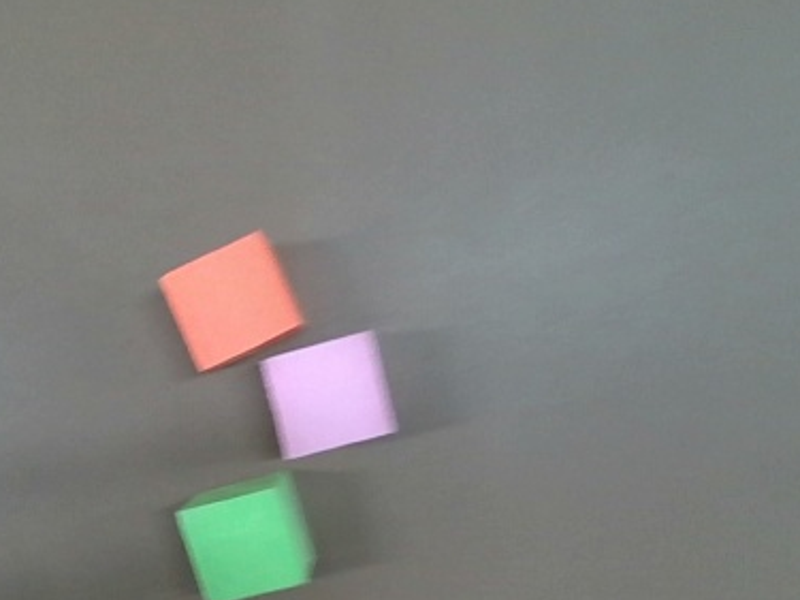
What would you say the width of the orange cube is?
I'd estimate 6.6 centimetres.
Any idea how wide the purple block at pixel [329, 389] is?
6.4 centimetres or so.
What distance is the orange cube from the camera at?
Its depth is about 46.1 centimetres.
